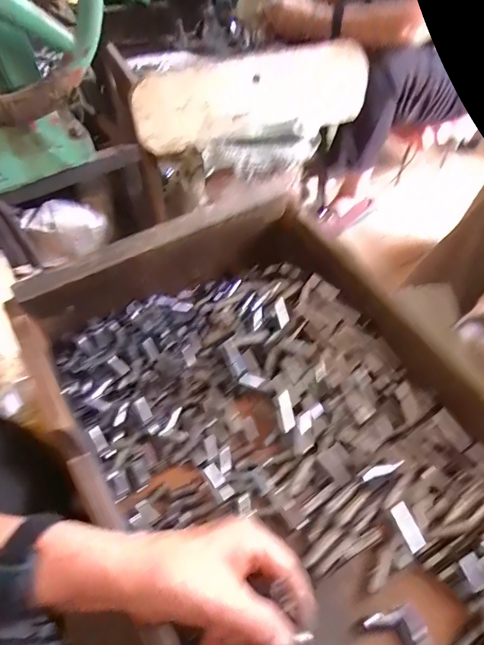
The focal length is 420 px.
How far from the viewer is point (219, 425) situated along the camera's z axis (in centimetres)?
41.2

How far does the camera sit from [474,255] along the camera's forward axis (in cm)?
78.6

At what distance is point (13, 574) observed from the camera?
25.4 cm

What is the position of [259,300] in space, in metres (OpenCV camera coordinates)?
(0.020, -0.024, 0.456)

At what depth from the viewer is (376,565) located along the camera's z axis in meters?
0.351

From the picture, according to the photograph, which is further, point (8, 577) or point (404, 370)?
point (404, 370)

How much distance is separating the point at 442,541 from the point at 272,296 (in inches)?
10.98

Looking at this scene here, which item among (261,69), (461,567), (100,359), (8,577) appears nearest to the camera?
(8,577)

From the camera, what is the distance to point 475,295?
2.707 feet

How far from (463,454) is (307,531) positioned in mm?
160

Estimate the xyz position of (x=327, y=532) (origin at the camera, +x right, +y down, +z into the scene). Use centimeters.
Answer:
(7.5, 18.3, 36.4)

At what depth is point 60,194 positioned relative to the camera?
2.860ft

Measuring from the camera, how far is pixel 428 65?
3.586ft

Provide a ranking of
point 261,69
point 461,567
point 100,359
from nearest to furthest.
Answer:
point 461,567 → point 100,359 → point 261,69

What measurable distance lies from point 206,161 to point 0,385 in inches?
23.23

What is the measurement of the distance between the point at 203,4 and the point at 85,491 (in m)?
1.459

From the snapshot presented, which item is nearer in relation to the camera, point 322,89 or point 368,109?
point 322,89

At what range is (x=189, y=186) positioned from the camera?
94.3 cm

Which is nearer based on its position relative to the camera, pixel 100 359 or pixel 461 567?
pixel 461 567

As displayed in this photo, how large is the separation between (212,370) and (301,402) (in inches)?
3.77

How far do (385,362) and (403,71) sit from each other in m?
0.984

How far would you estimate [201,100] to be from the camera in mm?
866

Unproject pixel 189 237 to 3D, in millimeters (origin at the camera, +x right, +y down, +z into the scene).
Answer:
(-55, -90, 438)
